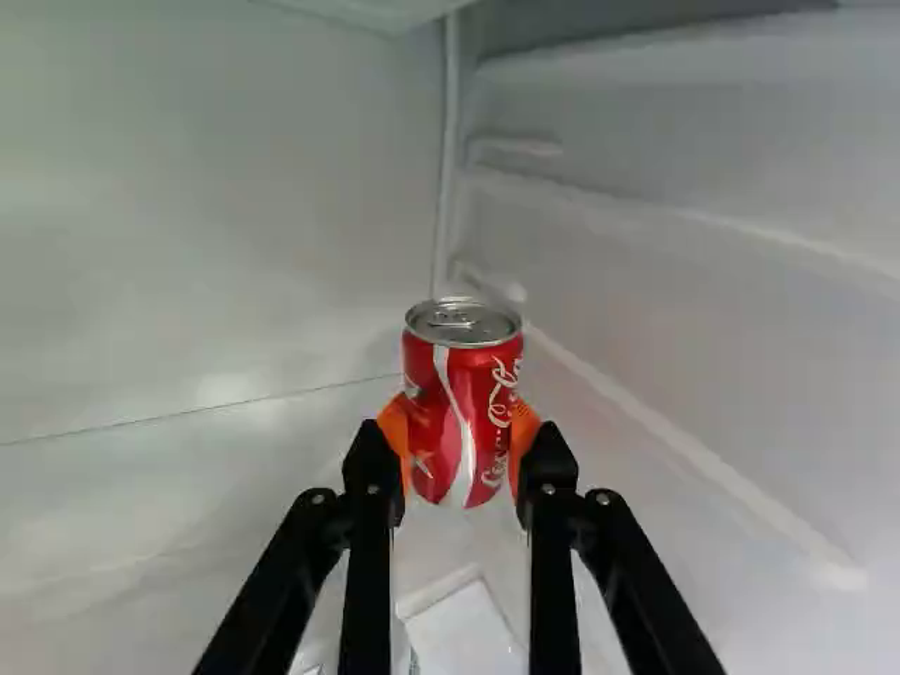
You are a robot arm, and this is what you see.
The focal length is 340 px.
If you swept your gaze across the photo from one side edge to the other, which edge, right or left, should you start from to reach the fridge at pixel (242, 182) as early as possible?
A: right
B: left
B
Is the strip of image to the left of the fridge at pixel (242, 182) narrower than the strip to its right?
A: no
B: yes
B
